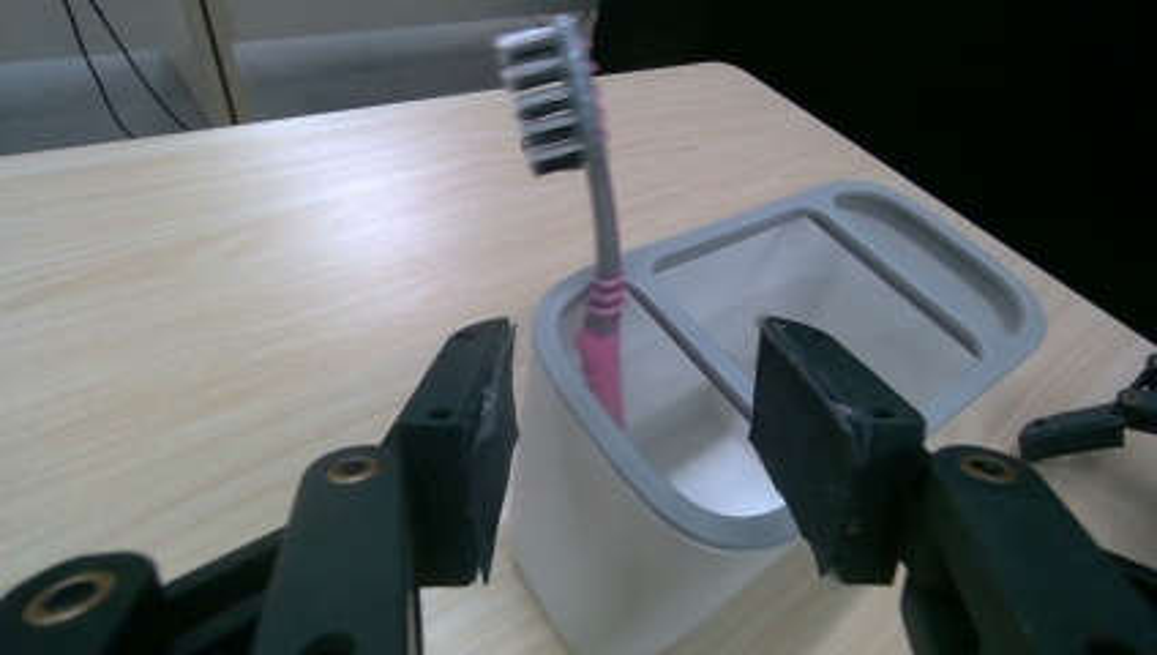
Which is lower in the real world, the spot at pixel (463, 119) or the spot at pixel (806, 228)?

The spot at pixel (463, 119)

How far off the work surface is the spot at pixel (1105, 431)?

About 1.3 in

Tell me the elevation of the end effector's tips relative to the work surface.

About 4.9 in

